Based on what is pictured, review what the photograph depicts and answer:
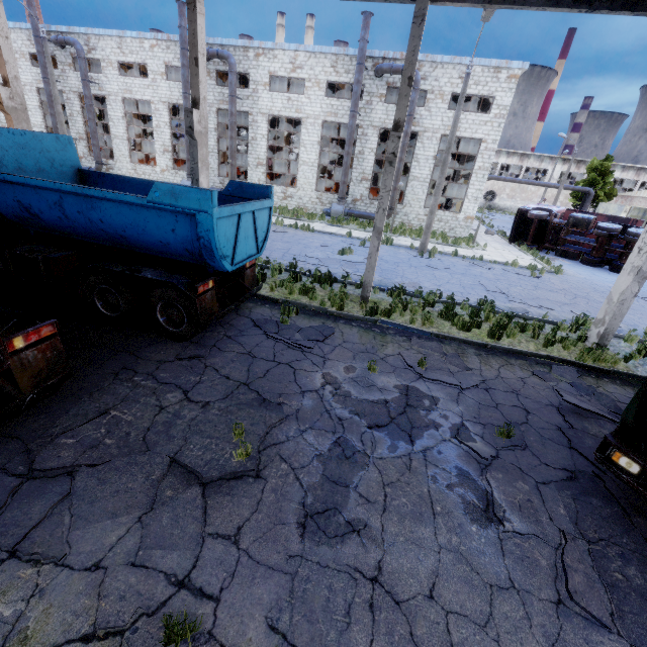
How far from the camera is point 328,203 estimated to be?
27.4 m

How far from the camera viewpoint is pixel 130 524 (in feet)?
12.0

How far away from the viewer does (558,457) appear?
5445 mm

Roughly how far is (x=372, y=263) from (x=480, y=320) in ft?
12.1

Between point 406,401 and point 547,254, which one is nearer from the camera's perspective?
point 406,401

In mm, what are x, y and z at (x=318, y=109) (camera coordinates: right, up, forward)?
(-348, 16379, 24781)

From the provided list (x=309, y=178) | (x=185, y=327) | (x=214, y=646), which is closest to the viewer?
(x=214, y=646)

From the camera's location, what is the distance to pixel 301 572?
3.45 metres

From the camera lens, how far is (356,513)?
412 centimetres

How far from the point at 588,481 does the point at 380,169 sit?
139 feet

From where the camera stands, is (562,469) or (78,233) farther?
(78,233)

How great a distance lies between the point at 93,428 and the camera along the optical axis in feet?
15.5

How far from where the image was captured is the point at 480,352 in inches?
336

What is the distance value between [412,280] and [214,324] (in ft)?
28.7

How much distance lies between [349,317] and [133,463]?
639 centimetres

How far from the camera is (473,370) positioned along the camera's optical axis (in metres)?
7.66

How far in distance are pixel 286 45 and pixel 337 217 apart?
12449mm

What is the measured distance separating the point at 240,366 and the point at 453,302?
320 inches

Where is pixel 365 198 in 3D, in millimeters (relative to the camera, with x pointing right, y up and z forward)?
(3443, 10245, 26547)

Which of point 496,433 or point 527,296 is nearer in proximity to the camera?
point 496,433

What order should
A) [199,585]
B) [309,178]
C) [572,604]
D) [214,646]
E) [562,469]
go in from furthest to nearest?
[309,178] → [562,469] → [572,604] → [199,585] → [214,646]

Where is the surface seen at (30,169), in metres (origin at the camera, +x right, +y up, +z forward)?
(-7.07, 3.73, 7.82)

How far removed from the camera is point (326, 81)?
23938mm
